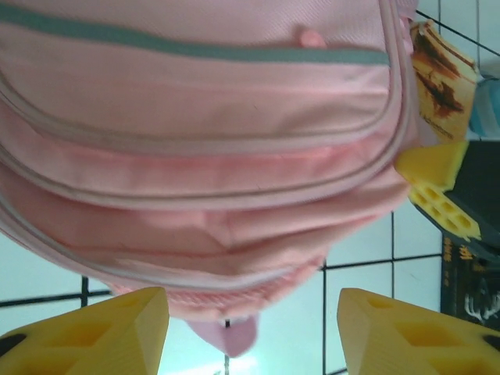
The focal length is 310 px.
I'd like the distance from the camera to the grey reflective strip at (73, 29).
(A) 148 millimetres
(B) 91 millimetres
(C) 242 millimetres
(D) 393 millimetres
(A)
Before grasping the grey reflective strip at (73, 29), does the gripper need to go left?
(A) Yes
(B) No
(A)
Along the gripper's pointing direction, would the pink backpack at (193, 146) lie beyond a 60 millimetres advance?
(A) No
(B) Yes
(B)
Is it an upward or downward move in the gripper's image to point at the pink backpack at (193, 146)?
(A) up
(B) down
(A)
